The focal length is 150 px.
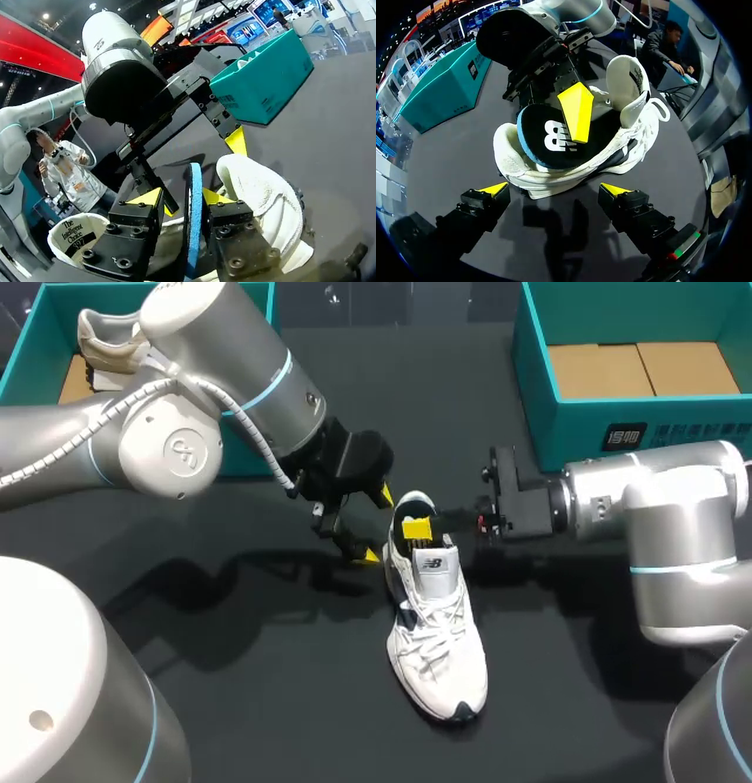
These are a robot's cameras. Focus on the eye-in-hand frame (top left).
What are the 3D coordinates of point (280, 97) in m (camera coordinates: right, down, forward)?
(0.229, -0.104, 0.313)

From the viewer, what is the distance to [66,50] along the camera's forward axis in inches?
144.35

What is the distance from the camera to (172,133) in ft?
8.55

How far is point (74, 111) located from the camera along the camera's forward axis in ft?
1.68

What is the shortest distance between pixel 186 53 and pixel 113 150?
2097mm

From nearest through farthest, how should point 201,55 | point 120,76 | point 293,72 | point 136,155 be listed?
point 120,76 → point 136,155 → point 293,72 → point 201,55

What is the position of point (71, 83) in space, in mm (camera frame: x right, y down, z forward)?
(-4748, -2281, 4568)

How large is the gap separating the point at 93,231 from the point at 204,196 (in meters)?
0.10

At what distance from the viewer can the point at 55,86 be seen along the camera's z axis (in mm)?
4019

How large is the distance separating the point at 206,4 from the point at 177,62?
19.017 ft

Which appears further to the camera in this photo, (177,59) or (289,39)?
(177,59)

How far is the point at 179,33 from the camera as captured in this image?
5.83 metres

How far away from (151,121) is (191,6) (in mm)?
7725

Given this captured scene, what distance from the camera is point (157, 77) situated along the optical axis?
0.14m

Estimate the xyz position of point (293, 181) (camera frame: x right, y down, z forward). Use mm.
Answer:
(142, 57, 165)

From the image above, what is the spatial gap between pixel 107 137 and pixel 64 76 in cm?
441.0

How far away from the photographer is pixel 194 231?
0.08 meters

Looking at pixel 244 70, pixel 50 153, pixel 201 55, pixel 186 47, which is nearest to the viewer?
pixel 244 70

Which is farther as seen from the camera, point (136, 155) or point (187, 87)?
point (136, 155)

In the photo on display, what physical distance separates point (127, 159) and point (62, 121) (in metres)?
5.58

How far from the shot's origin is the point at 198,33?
594.9 cm

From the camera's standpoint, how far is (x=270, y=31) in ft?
14.29

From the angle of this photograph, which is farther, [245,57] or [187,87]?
[245,57]
